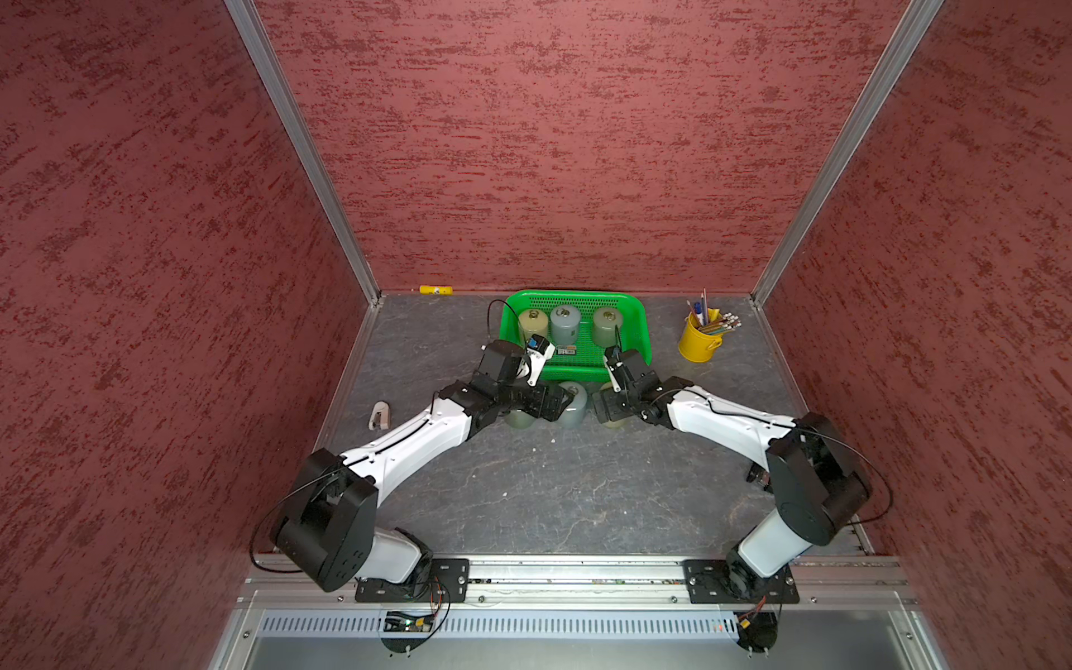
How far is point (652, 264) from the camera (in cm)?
119.3
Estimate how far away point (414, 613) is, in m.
0.736
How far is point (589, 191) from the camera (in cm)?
99.8
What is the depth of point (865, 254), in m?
0.865
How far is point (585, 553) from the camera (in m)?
0.791
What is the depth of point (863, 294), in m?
0.871
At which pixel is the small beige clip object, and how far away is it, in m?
(380, 411), 0.960 m
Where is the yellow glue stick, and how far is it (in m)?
(439, 290), 1.247 m
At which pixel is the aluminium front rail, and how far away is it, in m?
(506, 597), 0.746 m
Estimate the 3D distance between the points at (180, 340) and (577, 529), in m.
0.757
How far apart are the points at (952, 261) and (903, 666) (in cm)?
69.7
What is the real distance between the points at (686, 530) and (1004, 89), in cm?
89.0
